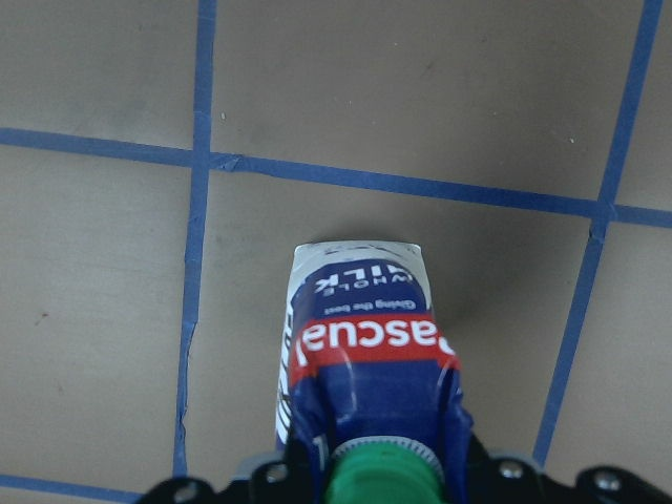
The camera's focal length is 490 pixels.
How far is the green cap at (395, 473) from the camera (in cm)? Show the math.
Actual size ≈ 2.6 cm
Opposite edges: (333, 473), (435, 473)
Size in pixels = 435 − 333 = 102 px
Depth = focal length × actual size / size in pixels = 490 × 2.6 / 102 = 12.5 cm
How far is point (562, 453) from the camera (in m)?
0.327
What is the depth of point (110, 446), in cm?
33.2
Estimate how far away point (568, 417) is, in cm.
32.0
